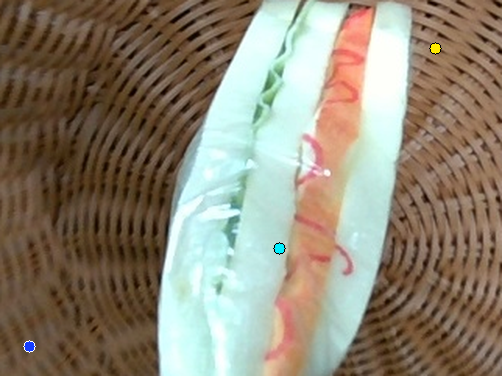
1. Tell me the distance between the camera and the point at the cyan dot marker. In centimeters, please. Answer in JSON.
{"estimate_cm": 14.2}
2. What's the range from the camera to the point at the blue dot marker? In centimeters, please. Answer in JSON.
{"estimate_cm": 23.8}
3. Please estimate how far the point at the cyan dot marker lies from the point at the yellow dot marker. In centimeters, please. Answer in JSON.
{"estimate_cm": 11.5}
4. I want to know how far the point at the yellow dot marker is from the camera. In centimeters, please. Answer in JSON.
{"estimate_cm": 21.5}
